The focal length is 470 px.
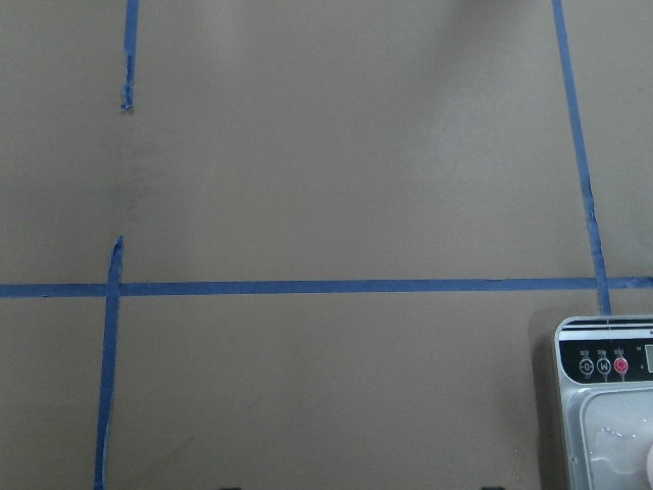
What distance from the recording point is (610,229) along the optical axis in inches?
16.42

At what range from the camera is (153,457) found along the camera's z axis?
13.33 inches

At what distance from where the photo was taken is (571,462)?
349mm

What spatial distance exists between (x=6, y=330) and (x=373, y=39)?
0.381 m

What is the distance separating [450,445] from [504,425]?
47mm

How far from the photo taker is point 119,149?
0.382 metres

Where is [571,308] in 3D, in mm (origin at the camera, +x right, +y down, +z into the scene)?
(205, 51, 398)

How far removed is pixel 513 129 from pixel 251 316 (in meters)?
0.283

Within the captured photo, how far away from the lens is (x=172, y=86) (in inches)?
15.68

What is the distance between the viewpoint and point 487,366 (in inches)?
14.94

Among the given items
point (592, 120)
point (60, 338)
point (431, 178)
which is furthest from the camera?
point (592, 120)

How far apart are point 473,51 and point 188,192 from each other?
0.946 feet

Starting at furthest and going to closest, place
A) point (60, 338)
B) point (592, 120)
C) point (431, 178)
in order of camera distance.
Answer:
point (592, 120)
point (431, 178)
point (60, 338)

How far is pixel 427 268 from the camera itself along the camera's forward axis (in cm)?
39.1

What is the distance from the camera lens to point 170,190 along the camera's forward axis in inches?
14.96

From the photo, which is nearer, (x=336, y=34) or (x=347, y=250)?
(x=347, y=250)

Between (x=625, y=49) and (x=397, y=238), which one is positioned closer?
(x=397, y=238)

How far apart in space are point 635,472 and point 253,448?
10.88 inches

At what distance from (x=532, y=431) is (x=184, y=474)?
0.266 m

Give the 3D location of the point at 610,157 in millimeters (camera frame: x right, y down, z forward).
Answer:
(259, -82, 432)

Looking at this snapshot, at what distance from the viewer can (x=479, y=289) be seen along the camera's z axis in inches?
15.44

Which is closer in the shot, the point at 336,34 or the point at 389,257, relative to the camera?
the point at 389,257

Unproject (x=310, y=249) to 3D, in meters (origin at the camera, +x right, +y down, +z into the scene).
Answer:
(-0.013, 0.001, 0.383)
